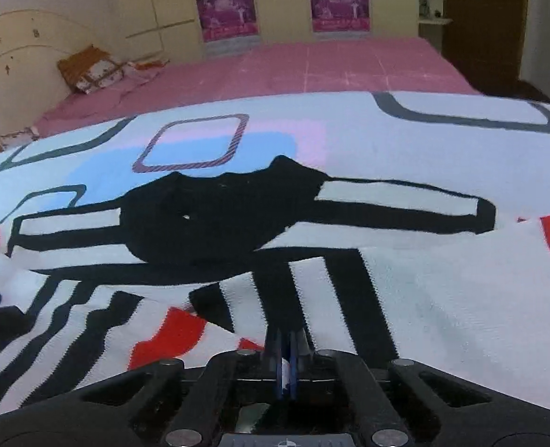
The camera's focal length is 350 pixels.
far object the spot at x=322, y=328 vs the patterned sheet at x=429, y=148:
patterned sheet at x=429, y=148
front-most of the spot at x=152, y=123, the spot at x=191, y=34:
spot at x=152, y=123
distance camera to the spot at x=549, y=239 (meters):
0.17
